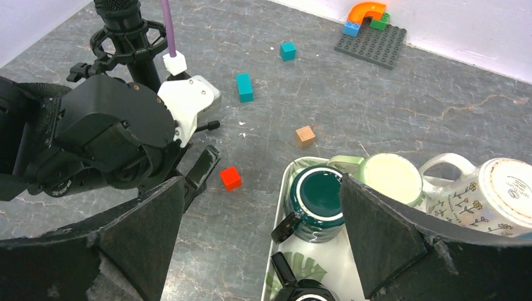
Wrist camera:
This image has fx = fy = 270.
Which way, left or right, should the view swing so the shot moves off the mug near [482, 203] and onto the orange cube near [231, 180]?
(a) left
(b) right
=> a
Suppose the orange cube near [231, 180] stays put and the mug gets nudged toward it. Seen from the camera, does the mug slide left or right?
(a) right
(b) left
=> b
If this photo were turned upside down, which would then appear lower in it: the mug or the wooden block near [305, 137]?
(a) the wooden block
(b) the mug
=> a
